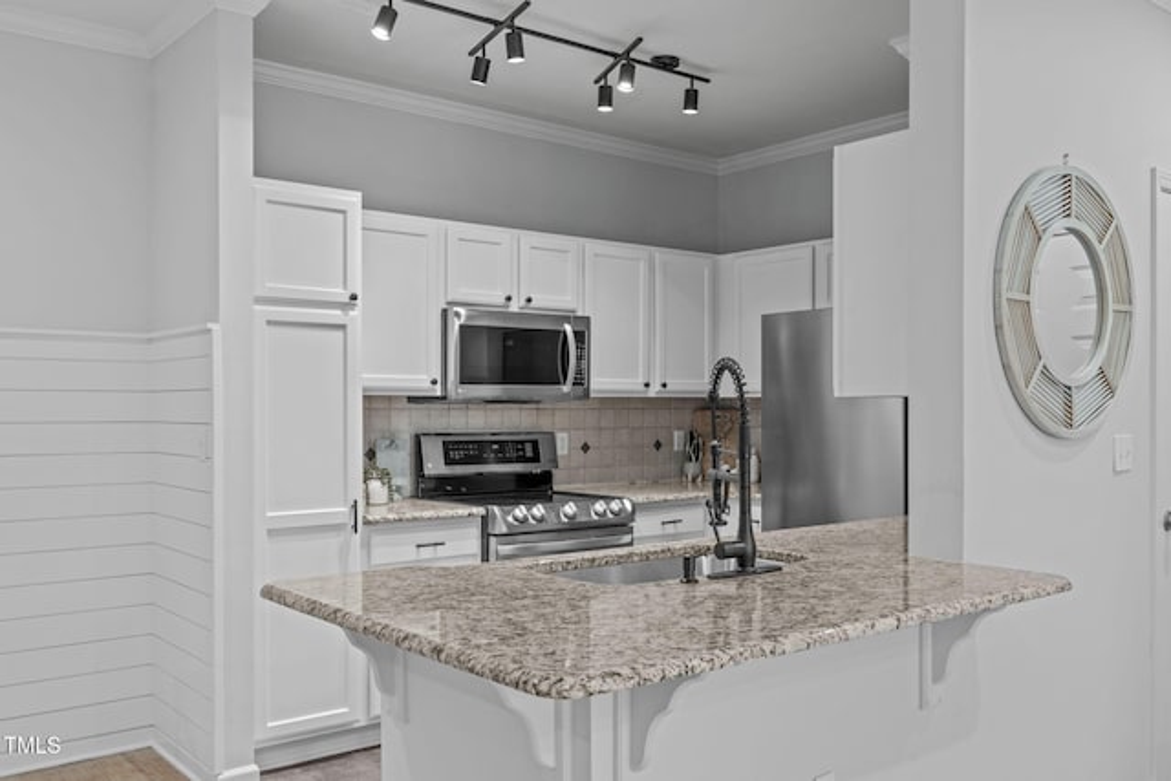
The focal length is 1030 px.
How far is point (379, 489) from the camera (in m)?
4.500
